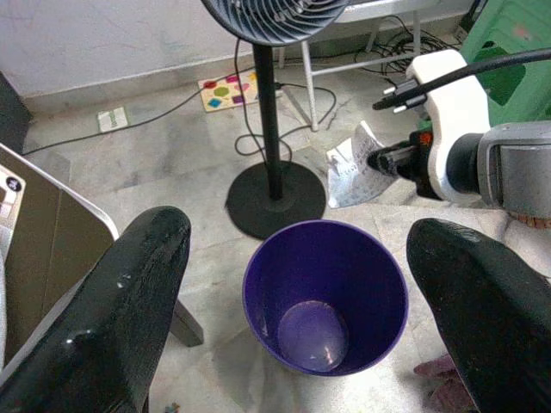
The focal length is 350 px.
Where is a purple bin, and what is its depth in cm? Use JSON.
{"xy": [325, 292], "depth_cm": 82.1}
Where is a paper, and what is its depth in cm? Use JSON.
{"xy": [355, 182], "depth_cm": 38.6}
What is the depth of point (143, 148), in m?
1.157
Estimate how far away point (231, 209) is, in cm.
100.2
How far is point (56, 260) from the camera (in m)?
0.280
